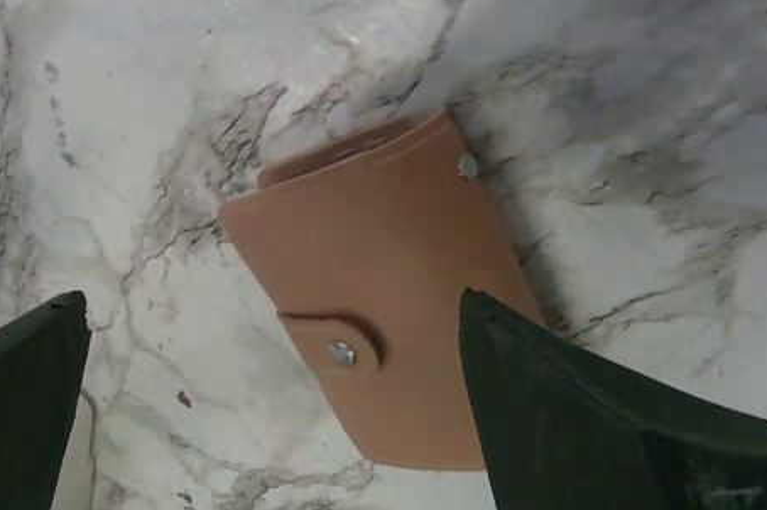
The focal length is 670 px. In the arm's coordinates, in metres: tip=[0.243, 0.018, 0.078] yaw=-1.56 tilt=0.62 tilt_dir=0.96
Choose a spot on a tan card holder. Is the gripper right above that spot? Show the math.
Tan card holder: pixel (365, 233)
Going straight down, the gripper lands at: (349, 230)
Error right in the image ≈ 0.005 m
Error up in the image ≈ 0.000 m
Image right, in the arm's axes = (cos(yaw), sin(yaw)) = (cos(-1.56), sin(-1.56)) = (0.011, -1.000)
Image up, in the arm's axes = (-sin(yaw), cos(yaw)) = (1.000, 0.011)
Move = error right * image right + error up * image up = 0.005 * (0.011, -1.000) + 0.000 * (1.000, 0.011) = (0.000, -0.005) m
New position = tip + move = (0.243, 0.018) + (0.000, -0.005) = (0.243, 0.013) m
Length of the move = sqrt(0.000^2 + (-0.005)^2) = 0.005 m
Lined up (within 0.02 m)? 0.005 < 0.02, so yes
